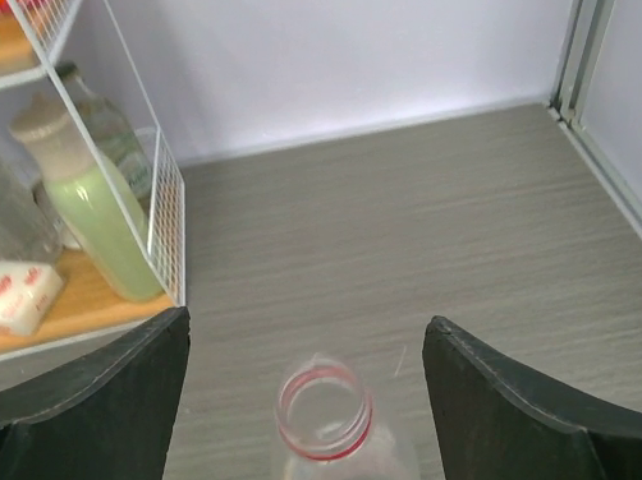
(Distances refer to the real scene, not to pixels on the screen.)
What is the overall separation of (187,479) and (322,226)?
27.0 cm

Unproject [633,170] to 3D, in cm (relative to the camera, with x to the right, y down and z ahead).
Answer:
(32.5, -7.2, 52.6)

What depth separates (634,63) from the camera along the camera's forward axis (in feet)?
1.665

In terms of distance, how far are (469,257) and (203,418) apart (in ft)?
0.901

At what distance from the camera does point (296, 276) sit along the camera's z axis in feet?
1.574

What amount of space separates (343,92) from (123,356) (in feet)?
1.827

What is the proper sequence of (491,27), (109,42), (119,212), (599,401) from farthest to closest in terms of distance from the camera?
(491,27) → (109,42) → (119,212) → (599,401)

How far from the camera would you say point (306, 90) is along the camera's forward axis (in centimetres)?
60.9

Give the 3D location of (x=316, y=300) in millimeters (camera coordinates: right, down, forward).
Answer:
(-4, 56, 456)

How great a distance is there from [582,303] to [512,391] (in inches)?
14.87

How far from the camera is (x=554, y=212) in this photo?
1.611ft

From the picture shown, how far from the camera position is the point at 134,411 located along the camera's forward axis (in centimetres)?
10.4

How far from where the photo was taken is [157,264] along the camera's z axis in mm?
435

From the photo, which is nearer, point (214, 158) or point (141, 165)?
point (141, 165)

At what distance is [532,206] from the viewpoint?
19.68 inches

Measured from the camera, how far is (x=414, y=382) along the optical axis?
1.272ft

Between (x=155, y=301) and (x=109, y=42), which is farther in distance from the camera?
(x=109, y=42)

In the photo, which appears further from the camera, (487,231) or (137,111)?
(137,111)

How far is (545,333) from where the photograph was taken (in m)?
0.402

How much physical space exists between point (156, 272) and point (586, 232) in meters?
0.391

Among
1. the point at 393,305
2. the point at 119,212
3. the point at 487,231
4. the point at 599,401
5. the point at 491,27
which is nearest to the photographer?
the point at 599,401

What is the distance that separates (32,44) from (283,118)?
360 millimetres

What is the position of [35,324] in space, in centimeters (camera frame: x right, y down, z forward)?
(-26.7, 7.9, 45.6)
